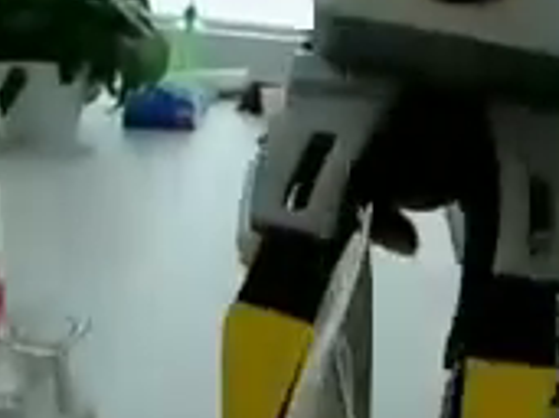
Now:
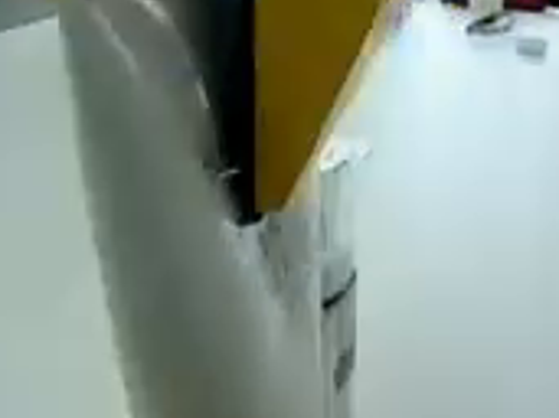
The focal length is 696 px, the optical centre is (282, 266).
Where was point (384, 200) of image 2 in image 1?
[158, 324]
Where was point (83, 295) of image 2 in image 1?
out of view
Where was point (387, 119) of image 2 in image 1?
[170, 236]
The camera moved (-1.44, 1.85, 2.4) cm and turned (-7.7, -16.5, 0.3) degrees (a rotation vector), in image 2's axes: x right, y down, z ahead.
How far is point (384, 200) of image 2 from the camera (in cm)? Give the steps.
Same point in image 1: (158, 324)
Lens distortion: small
With the camera's turn undone = (158, 324) rotated by (7.7, 16.5, -0.3) degrees = (360, 230)
Shift in y = 230 − 200 = 30 px
Pixels from centre = 230 − 266 = -36 px
Depth = (focal length × move down − pixels from centre × move ahead) ÷ shift = (696 × 1.85 − (-36) × 2.4) ÷ 30 = (1287.6 − (-86.4)) ÷ 30 = 1374 ÷ 30 = 45.8 cm
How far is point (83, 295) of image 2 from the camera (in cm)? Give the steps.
Same point in image 1: out of view, so can't triangulate
Depth ≈ 36.3 cm
